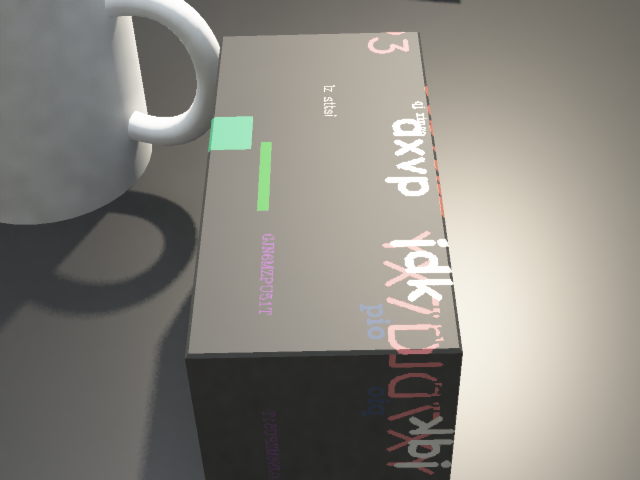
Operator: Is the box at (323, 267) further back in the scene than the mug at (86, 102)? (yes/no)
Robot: no
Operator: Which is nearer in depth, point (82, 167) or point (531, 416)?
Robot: point (531, 416)
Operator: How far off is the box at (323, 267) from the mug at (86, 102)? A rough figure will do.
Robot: 136 millimetres
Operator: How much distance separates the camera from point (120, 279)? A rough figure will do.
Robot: 355 millimetres
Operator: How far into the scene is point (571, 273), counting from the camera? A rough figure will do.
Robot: 352 millimetres
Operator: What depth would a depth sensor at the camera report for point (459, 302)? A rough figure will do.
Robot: 343 millimetres
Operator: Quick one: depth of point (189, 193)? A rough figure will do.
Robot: 386 millimetres
